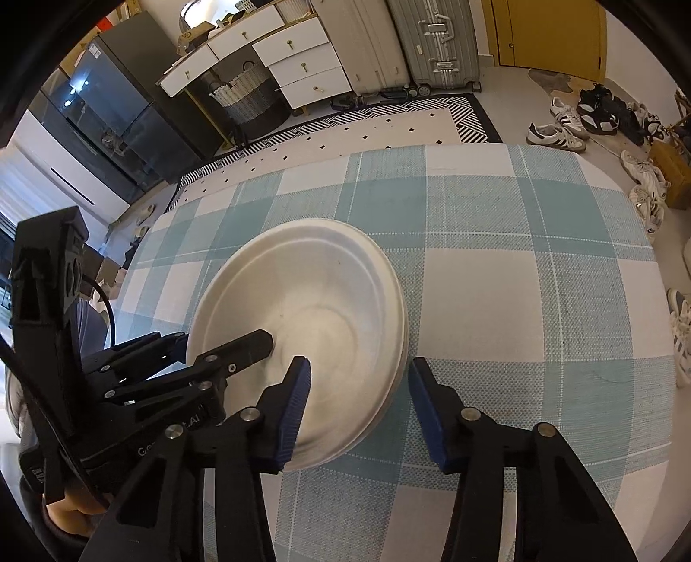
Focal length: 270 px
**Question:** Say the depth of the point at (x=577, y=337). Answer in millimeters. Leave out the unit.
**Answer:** 115

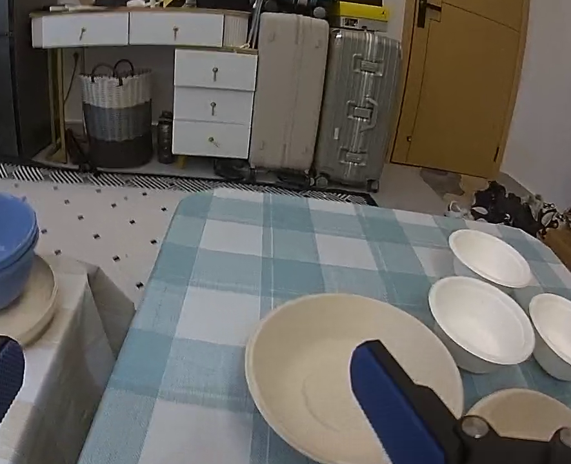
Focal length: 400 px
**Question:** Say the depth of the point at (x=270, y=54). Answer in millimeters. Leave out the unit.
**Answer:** 1517

